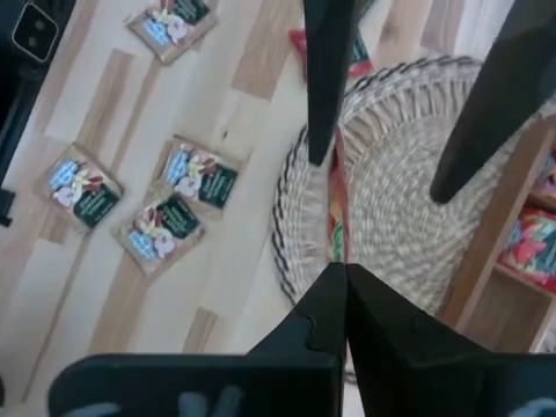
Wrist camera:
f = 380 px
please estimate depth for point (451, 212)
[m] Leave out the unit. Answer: 0.376
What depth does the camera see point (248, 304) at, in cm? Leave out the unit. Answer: 38.1
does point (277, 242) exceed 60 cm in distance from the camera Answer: no
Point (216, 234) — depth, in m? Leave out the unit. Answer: 0.389
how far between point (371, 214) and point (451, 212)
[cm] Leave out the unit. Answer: 8.4
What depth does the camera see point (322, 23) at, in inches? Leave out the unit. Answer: 3.8
